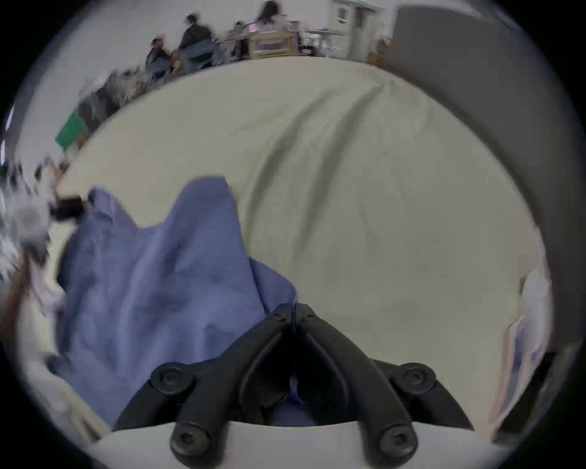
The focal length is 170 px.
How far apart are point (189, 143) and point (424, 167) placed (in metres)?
0.33

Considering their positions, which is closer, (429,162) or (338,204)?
(338,204)

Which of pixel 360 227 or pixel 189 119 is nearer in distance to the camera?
pixel 360 227

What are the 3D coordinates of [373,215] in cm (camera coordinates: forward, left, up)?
(14.4, -7.2, 1.8)

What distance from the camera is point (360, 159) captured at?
0.18 m

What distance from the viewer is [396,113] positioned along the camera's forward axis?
9.83 inches

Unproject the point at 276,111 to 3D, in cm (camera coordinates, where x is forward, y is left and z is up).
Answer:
(23.2, 2.6, 19.6)

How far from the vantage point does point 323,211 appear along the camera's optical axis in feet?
0.50

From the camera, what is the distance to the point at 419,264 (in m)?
0.12

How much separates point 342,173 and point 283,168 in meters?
0.06

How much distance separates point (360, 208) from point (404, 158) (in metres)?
0.12

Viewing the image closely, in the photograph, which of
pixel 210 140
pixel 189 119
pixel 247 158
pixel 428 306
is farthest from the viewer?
pixel 189 119

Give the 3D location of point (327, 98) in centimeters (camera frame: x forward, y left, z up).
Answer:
(25.9, -6.5, 25.8)

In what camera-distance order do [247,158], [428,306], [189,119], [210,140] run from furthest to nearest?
[189,119] > [210,140] > [247,158] > [428,306]

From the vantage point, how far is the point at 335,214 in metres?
0.14

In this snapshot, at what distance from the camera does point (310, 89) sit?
0.29 metres

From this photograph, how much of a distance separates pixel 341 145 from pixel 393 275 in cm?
15.7

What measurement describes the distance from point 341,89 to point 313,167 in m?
0.30

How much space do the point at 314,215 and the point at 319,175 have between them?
0.04 metres

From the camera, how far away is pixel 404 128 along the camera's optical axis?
22.1 cm

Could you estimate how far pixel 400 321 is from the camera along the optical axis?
108 mm

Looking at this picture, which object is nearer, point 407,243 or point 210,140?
point 407,243

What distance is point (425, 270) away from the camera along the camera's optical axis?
0.12m
